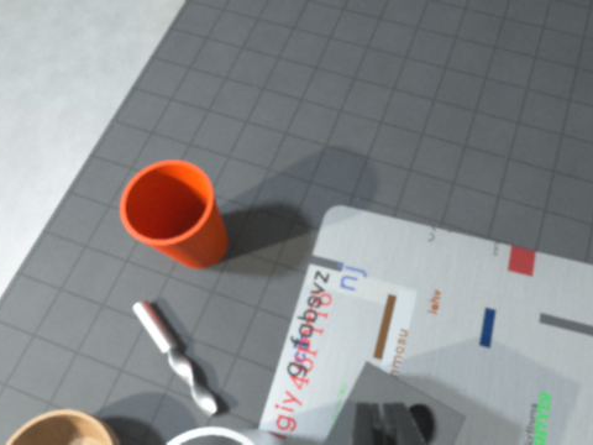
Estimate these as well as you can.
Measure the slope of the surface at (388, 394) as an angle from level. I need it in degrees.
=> 0
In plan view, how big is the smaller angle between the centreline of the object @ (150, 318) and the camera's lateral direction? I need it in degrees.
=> 52
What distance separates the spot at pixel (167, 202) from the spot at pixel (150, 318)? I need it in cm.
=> 9.3
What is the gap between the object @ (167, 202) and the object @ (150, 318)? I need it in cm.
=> 4.0
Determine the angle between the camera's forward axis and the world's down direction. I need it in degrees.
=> 23
